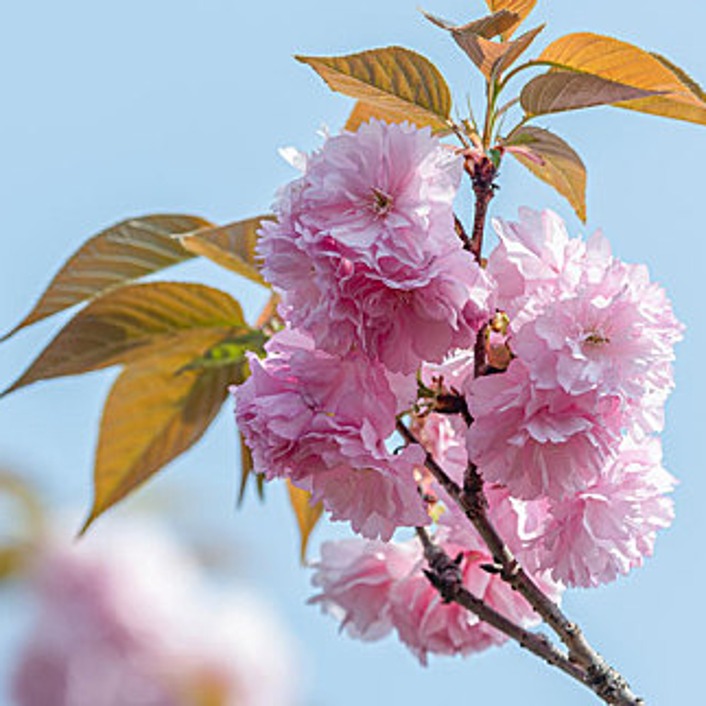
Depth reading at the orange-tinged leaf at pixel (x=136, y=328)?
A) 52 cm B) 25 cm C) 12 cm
A
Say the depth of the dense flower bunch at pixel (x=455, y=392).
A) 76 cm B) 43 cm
B
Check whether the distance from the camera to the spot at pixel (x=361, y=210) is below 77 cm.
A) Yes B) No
A
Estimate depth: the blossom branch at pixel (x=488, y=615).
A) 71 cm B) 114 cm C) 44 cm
C
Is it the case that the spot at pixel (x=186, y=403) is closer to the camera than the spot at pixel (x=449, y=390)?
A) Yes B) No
B
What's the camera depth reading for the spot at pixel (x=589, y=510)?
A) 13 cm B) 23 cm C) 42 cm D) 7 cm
C
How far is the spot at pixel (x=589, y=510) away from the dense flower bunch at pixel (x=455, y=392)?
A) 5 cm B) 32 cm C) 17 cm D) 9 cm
A
